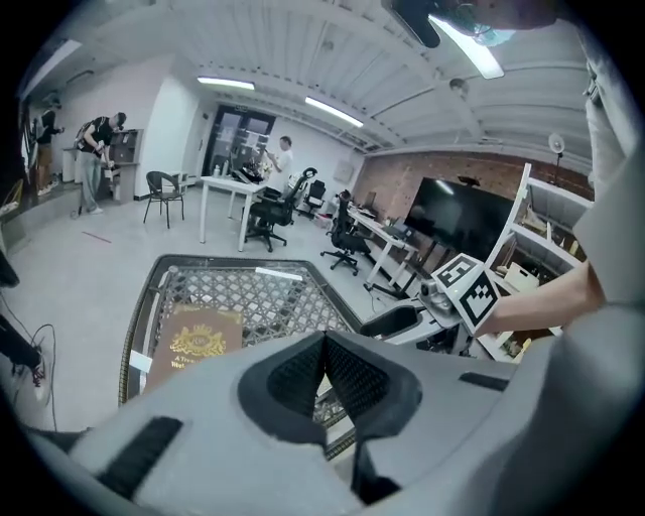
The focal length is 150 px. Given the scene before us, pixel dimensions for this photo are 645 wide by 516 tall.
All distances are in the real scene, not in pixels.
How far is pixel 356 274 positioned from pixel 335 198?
3.161m

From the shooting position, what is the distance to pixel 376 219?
11.017ft

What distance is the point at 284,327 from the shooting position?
1.253 feet

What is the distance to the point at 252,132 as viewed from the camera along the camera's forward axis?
355.2 centimetres

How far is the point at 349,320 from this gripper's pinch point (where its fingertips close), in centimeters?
41.6

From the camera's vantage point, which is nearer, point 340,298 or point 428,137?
point 340,298

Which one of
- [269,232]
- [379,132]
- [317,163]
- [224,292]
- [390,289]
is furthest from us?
[317,163]

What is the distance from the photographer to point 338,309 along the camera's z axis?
0.515 m

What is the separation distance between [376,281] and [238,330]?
2403 millimetres

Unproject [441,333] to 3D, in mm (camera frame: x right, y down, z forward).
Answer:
(154, 98, 154)

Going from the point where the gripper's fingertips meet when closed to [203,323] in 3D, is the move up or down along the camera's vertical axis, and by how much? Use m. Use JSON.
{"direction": "down", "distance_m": 0.075}

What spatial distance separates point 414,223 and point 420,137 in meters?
2.385

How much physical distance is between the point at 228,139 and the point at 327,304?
18.067 ft

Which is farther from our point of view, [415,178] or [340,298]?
[415,178]

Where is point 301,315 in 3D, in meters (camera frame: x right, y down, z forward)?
(-0.061, 0.177, 0.438)

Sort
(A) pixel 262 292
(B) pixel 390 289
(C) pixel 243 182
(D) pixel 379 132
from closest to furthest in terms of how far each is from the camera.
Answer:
(A) pixel 262 292 → (C) pixel 243 182 → (B) pixel 390 289 → (D) pixel 379 132

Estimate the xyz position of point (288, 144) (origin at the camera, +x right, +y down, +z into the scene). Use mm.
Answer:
(-514, -1734, 2001)

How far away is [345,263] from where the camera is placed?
8.479 feet

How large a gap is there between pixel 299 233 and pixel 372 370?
310.4 cm

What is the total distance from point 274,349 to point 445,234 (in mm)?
1945

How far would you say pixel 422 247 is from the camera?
2102mm

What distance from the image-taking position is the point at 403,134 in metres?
2.664

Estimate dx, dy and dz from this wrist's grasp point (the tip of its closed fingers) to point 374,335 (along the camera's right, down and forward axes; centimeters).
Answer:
(7.5, 7.1, 11.1)

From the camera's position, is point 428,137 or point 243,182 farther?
point 428,137

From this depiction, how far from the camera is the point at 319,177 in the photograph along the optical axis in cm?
454.5

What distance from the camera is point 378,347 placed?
0.249 feet

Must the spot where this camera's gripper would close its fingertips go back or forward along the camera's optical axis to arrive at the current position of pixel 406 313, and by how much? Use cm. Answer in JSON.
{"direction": "forward", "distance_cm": 10.8}
